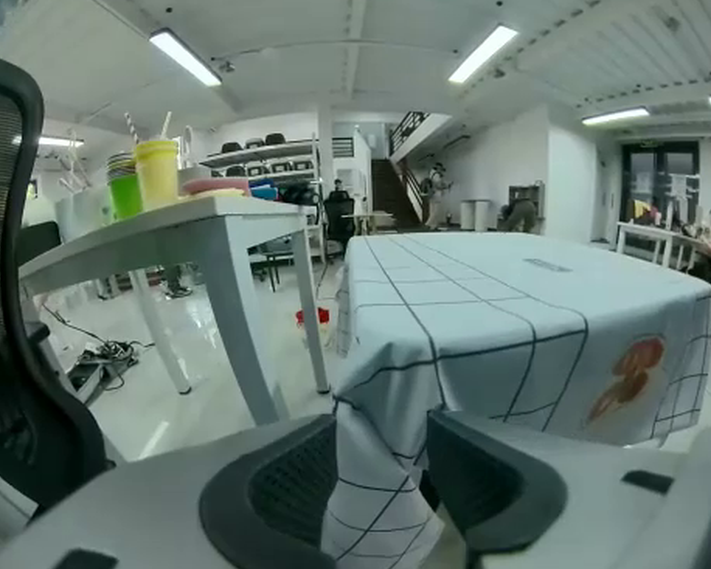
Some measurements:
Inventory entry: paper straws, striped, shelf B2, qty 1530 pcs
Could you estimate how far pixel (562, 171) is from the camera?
318 cm
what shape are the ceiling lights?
They're long, narrow rectangles.
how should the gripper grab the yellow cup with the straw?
gently, keeping it upright
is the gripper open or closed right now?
The gripper is open, with a gap between its two black fingers.
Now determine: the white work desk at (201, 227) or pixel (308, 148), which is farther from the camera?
Pixel (308, 148)
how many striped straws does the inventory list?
1530 pcs
